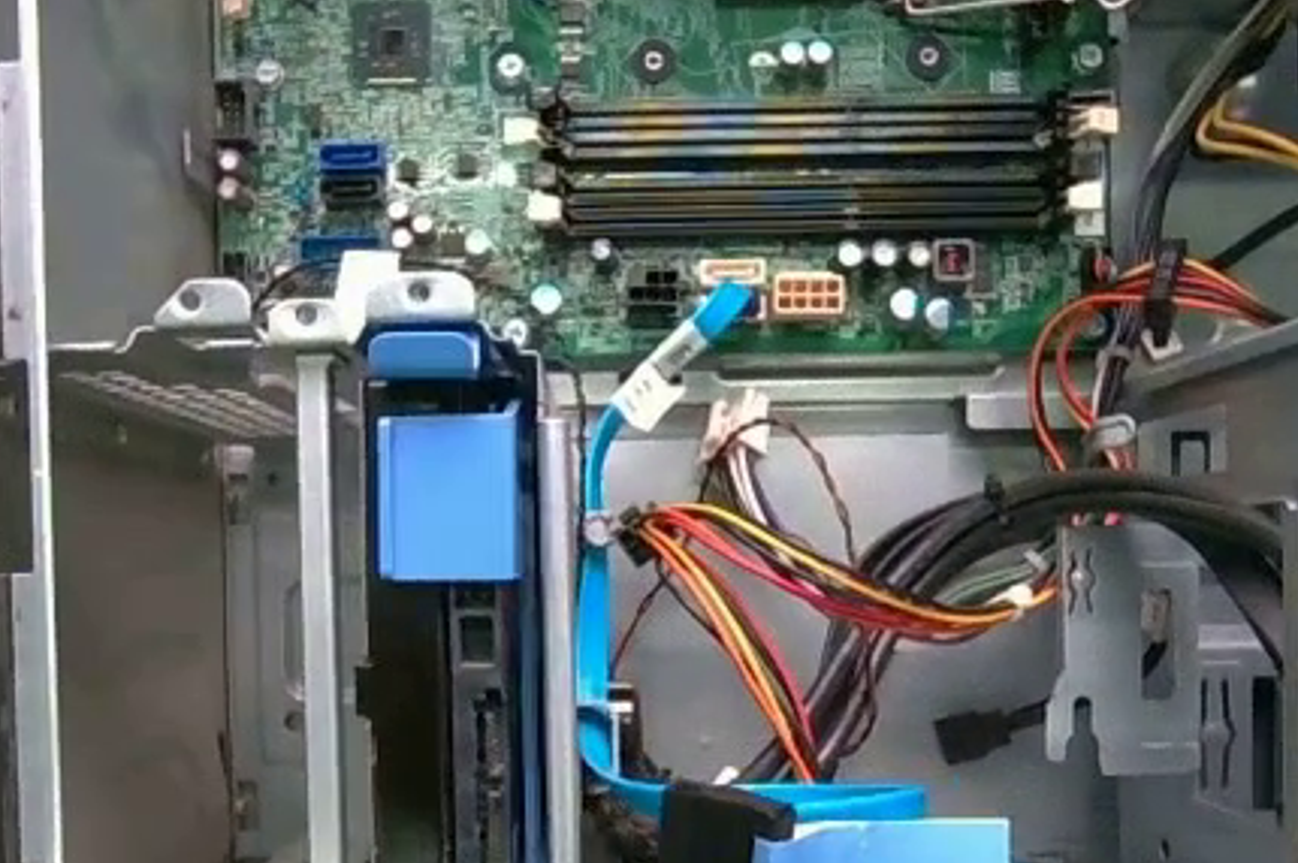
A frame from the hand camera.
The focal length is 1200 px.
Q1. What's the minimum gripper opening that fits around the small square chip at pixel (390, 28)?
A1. 21 millimetres

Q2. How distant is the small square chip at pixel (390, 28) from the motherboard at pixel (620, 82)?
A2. 64 millimetres

